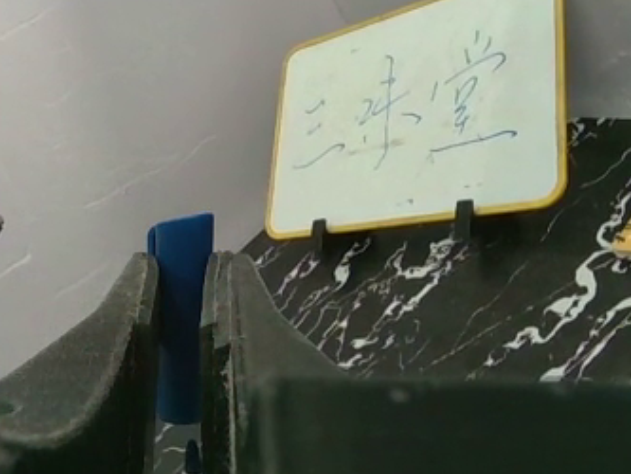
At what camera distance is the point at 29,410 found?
0.224ft

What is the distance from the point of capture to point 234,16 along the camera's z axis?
0.800 m

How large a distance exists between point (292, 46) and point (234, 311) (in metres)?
0.771

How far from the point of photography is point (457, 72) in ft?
2.094

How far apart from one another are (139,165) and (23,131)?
12.5 cm

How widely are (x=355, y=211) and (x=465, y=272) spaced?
12.4 centimetres

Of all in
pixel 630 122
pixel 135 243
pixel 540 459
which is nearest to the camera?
pixel 540 459

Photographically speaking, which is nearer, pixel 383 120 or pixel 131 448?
pixel 131 448

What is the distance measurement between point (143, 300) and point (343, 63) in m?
0.646

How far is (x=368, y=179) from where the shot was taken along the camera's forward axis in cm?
67.0

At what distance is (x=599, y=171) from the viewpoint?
0.598m

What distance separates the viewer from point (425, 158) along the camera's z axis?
0.636 meters

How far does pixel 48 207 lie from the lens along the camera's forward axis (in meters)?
0.730

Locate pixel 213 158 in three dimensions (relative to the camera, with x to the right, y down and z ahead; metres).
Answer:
(-0.114, -0.087, 0.815)

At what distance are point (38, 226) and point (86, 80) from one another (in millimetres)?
156

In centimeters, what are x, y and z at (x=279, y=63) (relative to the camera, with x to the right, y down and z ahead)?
(-4.1, -19.7, 83.8)

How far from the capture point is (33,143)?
2.333ft

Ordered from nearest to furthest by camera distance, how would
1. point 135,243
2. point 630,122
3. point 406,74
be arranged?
point 630,122
point 406,74
point 135,243

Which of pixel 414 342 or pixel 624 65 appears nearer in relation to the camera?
pixel 414 342

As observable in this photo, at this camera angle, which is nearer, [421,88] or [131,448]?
[131,448]

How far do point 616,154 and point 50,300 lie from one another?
0.541 meters

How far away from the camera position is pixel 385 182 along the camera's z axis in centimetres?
65.6

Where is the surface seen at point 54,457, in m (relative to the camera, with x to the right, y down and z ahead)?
(-0.016, 0.014, 0.046)
